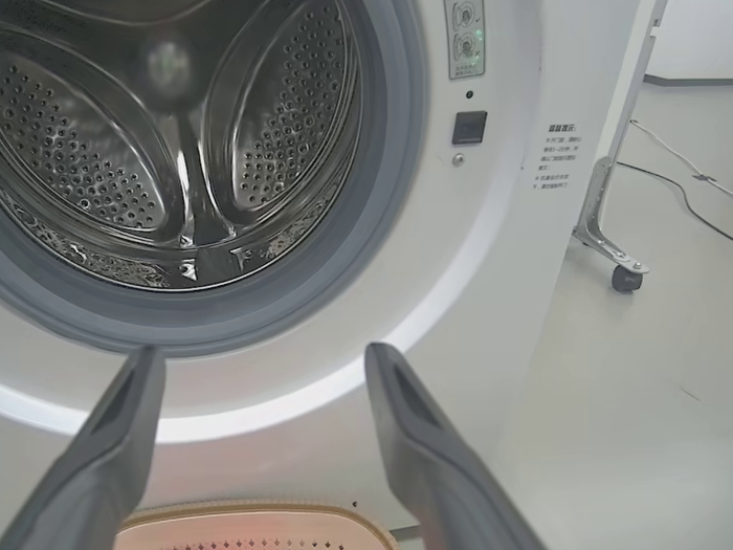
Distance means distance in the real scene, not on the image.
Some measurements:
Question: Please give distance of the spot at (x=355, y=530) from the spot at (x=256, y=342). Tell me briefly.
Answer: They're about 18.9cm apart.

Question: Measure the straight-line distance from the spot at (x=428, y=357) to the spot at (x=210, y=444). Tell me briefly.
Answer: I get 18.2cm.

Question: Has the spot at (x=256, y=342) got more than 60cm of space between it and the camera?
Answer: Nope

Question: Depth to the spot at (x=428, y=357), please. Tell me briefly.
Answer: The camera is 40.7cm from the spot at (x=428, y=357).

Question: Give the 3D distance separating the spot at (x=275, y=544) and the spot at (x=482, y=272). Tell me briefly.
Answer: Roughly 28.3cm in a straight line.

